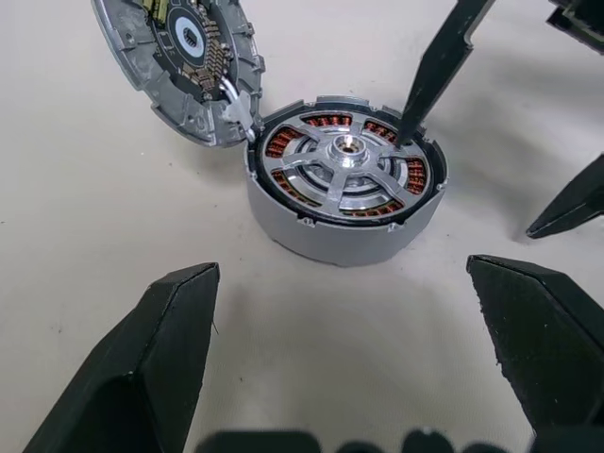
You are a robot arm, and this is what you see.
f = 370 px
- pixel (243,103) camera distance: 15.6 centimetres
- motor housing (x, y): (344,184)
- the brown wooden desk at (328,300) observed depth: Not found
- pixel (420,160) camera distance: 16.8 centimetres
